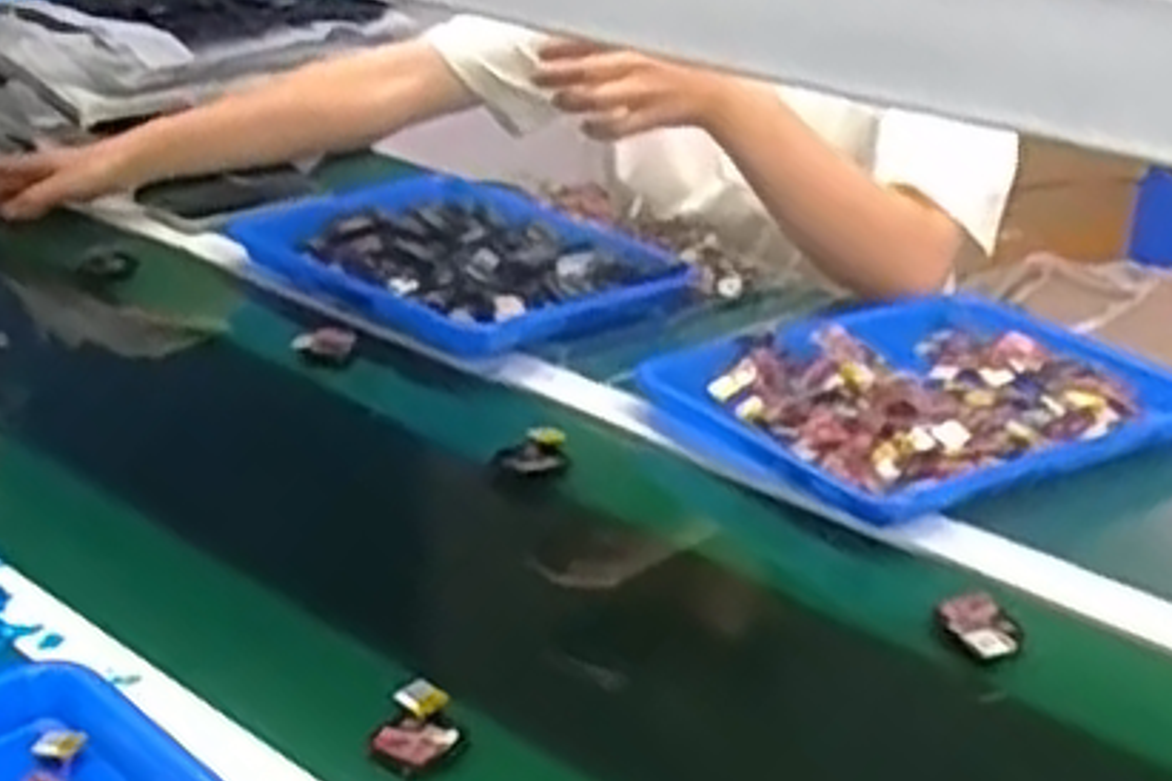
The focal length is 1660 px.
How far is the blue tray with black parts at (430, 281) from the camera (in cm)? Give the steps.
Edge pixels: (225, 233), (694, 290)
Physical size ≈ 36.4 cm
Size in pixels = √((694 - 225)² + (290 - 233)²) = 472 px
Distance from the camera = focal length × physical size / size in pixels = 1660 × 36.4 / 472 = 128.0 cm
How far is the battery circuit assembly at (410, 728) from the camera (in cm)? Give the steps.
Edge pixels: (443, 691), (399, 774)
Physical size ≈ 4.5 cm
Size in pixels = √((443 - 399)² + (774 - 691)²) = 94 px
Distance from the camera = focal length × physical size / size in pixels = 1660 × 4.5 / 94 = 79.5 cm
